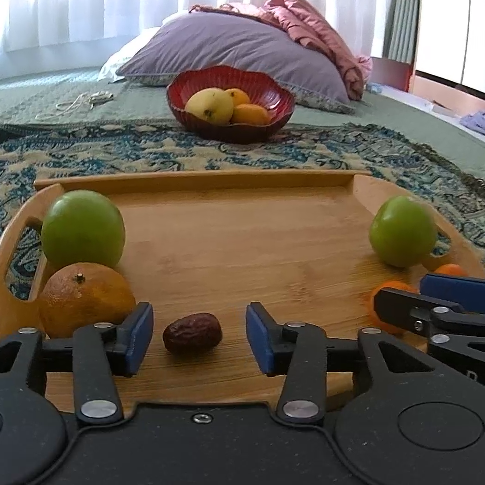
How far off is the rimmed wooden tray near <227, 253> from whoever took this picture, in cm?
About 26.2 cm.

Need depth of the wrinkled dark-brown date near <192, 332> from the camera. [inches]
About 6.9 in.

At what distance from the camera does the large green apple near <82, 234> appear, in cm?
About 20.1 cm.

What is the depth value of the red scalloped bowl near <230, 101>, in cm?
About 51.9 cm.

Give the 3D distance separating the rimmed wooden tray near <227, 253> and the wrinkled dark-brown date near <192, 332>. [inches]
About 3.8 in.

